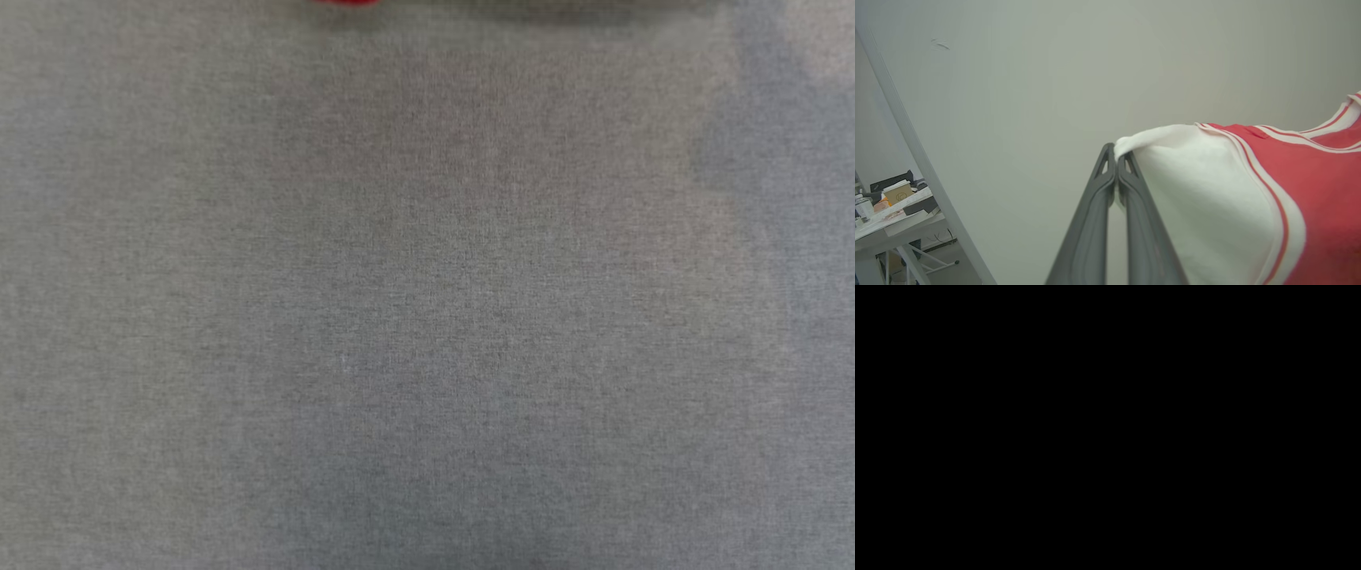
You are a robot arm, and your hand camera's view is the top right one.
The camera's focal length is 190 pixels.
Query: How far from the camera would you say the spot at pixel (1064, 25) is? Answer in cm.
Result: ~34.8 centimetres
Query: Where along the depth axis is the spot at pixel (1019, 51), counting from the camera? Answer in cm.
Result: ~34.7 centimetres
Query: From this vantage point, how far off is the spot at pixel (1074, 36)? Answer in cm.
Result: ~34.9 centimetres
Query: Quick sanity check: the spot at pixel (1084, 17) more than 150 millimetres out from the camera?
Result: yes
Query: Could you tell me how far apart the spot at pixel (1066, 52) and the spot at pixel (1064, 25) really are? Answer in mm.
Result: ~48 millimetres
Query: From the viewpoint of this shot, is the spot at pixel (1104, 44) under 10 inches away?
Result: no
